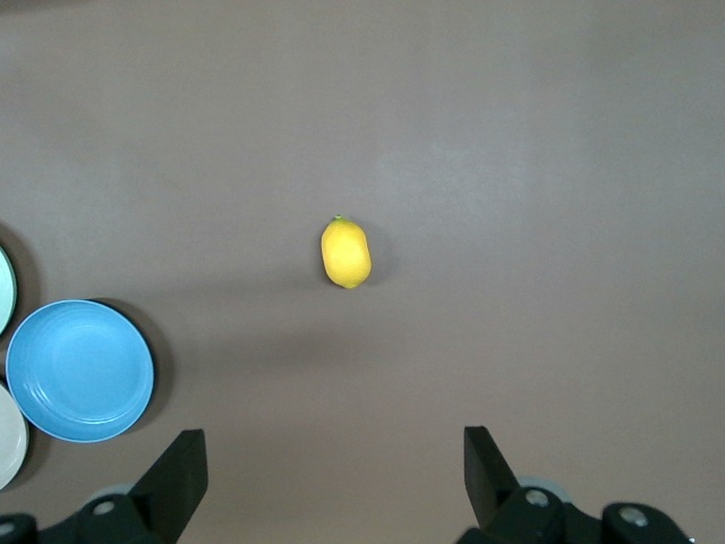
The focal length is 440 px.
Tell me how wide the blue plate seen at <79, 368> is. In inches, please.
Somewhere near 7.4 in.

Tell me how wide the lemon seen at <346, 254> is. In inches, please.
Somewhere near 2.2 in.

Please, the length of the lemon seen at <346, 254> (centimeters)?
close to 9.1 cm

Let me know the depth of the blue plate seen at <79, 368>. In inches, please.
23.5 in or so.

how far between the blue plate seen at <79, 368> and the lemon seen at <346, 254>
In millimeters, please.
Roughly 408 mm in a straight line.

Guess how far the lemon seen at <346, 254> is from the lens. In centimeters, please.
It's 52.1 cm away.

